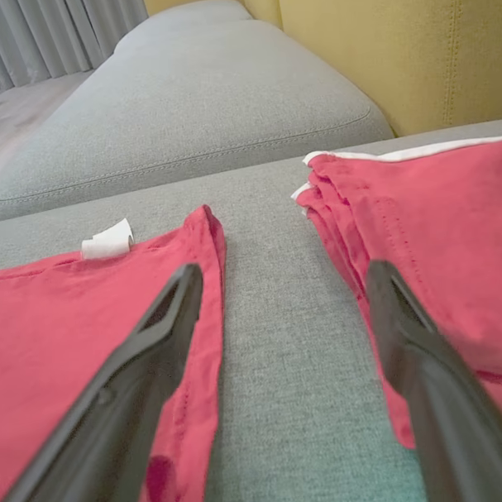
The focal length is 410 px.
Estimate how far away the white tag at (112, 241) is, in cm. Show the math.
Physical size ≈ 3.0 cm
Edge pixels: (84, 258), (132, 231)
Apparent size = √((132 − 84)² + (258 − 231)²) = 55 px
Distance = focal length × physical size ÷ apparent size = 410 × 3.0 ÷ 55 = 22.4 cm
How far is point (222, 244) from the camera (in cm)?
22.9
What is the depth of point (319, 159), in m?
0.218
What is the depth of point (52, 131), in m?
0.599
